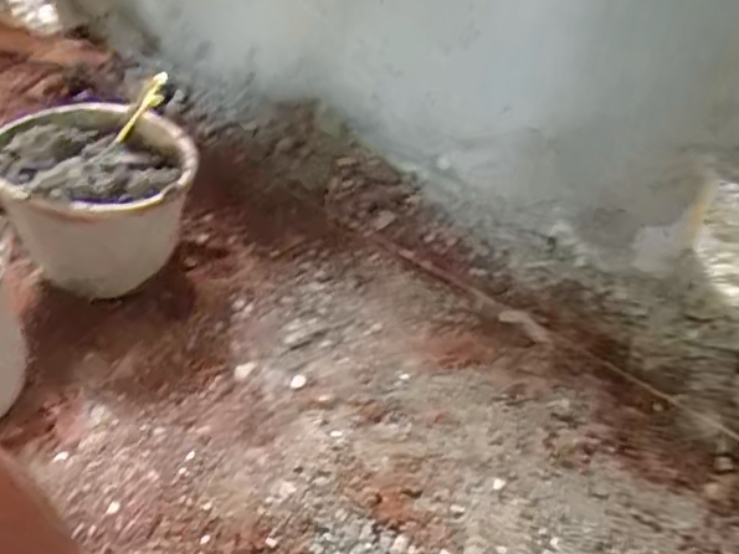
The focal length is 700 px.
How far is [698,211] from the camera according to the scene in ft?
2.835

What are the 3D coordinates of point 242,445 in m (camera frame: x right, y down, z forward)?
(-0.147, 0.195, 0.815)

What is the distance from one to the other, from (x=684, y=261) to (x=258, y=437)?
580mm

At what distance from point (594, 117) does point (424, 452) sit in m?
0.465

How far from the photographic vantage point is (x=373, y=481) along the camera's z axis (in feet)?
2.573

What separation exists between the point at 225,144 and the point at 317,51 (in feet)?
0.852

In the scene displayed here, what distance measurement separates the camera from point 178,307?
3.221ft

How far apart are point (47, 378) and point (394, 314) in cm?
46.7

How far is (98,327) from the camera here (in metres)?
0.937

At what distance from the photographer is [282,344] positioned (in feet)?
3.075

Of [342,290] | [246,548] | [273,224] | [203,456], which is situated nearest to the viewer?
[246,548]

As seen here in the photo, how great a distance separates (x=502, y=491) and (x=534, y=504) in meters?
0.036

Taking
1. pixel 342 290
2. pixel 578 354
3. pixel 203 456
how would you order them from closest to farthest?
1. pixel 203 456
2. pixel 578 354
3. pixel 342 290

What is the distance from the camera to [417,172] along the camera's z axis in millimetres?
1144

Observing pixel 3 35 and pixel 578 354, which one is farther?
pixel 3 35

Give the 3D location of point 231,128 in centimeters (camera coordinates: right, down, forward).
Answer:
(-25.1, -27.0, 127.4)

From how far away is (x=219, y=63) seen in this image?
130.8 centimetres

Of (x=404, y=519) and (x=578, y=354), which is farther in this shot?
(x=578, y=354)

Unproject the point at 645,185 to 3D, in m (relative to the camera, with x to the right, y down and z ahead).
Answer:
(0.346, -0.115, 0.896)

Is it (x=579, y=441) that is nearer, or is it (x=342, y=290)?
(x=579, y=441)

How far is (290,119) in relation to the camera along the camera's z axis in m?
1.260

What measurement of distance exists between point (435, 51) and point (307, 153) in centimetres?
30.5

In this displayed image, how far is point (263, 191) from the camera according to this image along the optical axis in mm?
1194
